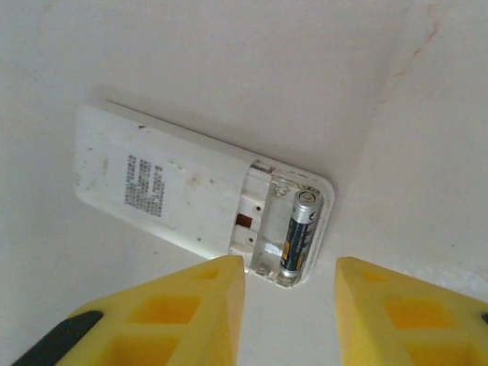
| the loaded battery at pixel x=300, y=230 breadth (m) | 0.011 |
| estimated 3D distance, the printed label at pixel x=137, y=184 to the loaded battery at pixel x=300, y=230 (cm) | 7.8 |
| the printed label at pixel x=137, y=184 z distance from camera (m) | 0.167 |
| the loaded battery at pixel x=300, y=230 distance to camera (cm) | 14.5 |
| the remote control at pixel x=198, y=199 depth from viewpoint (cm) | 15.8 |
